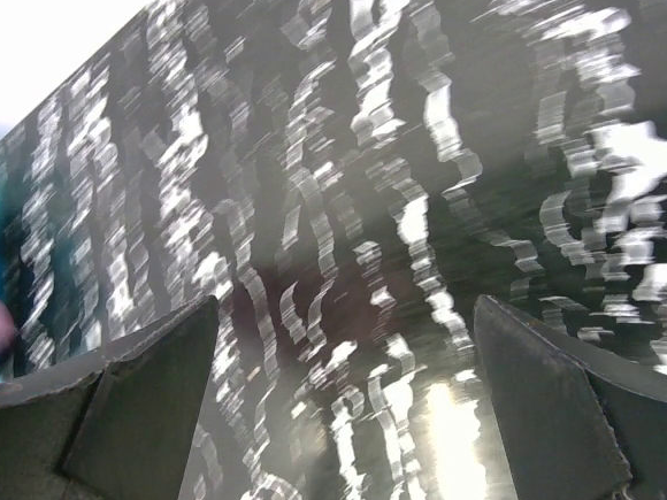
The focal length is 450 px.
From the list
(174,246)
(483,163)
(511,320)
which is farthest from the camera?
(174,246)

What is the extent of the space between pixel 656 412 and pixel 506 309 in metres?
0.064

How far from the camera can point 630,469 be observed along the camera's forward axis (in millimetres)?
67

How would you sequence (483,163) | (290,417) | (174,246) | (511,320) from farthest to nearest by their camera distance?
(174,246) → (290,417) → (483,163) → (511,320)

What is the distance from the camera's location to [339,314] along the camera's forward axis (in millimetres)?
310

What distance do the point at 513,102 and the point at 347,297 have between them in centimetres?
16.0

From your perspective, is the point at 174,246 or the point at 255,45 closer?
the point at 255,45

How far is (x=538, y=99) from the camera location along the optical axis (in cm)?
25.2

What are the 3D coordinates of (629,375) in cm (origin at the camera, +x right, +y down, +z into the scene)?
(5.5, 2.3, 8.0)

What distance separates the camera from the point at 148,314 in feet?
1.404

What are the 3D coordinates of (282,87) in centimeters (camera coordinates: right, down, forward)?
(-4.1, -13.2, 36.7)

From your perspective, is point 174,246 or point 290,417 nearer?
point 290,417

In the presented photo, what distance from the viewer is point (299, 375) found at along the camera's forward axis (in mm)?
323

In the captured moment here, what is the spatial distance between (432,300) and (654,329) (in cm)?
11.4

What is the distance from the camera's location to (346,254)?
31.2cm

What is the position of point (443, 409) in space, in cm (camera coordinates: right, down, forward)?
(6.5, 9.4, 26.1)

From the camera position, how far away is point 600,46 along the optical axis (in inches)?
9.31

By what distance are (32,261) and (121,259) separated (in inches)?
7.73

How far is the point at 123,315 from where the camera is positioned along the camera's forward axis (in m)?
0.452

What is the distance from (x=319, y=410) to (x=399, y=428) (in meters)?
0.061

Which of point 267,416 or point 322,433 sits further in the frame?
point 267,416

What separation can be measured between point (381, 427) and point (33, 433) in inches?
9.60

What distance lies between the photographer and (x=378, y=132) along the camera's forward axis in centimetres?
31.0
